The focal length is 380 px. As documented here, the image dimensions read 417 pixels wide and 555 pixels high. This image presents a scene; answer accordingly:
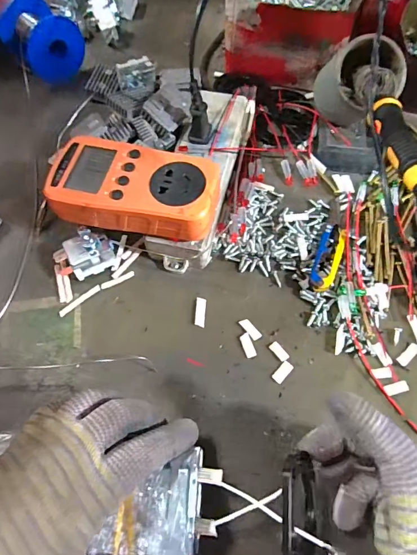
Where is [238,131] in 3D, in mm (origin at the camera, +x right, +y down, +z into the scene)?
(28, -136, 357)

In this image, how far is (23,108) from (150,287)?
25.9 cm

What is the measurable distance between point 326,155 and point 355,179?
0.122ft

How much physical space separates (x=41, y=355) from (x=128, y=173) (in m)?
0.154

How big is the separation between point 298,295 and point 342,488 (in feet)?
0.466

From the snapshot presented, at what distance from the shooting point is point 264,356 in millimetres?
297

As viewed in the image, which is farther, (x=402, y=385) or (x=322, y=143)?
(x=322, y=143)

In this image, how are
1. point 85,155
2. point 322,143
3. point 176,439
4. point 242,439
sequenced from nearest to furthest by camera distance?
point 176,439 < point 242,439 < point 85,155 < point 322,143

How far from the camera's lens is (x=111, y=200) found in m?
0.282

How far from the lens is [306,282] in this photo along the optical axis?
0.322 metres

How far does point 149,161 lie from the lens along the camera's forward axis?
297 millimetres

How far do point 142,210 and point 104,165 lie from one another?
0.053m

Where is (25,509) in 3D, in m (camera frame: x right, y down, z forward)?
(-0.090, 0.114, 0.189)

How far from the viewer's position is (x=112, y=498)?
197 millimetres

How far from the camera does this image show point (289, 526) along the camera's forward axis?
189mm

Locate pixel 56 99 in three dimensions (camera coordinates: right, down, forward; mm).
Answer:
(-168, -197, 423)

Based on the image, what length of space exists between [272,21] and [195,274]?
0.870 ft

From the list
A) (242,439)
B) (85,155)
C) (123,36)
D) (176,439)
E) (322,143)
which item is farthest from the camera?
(123,36)

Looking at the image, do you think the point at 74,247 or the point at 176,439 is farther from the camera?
the point at 74,247

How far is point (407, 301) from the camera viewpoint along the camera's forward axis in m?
0.315

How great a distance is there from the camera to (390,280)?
12.79 inches

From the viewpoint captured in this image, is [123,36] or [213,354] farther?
[123,36]

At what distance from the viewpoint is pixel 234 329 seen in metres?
0.306
